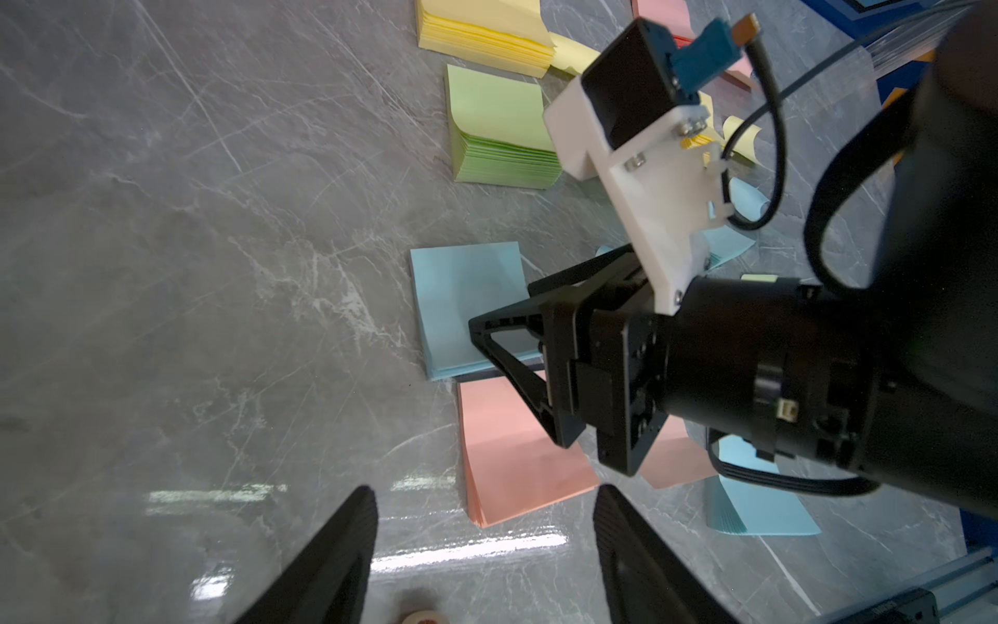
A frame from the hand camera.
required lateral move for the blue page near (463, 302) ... Left
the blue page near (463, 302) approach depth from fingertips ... 14.3 centimeters
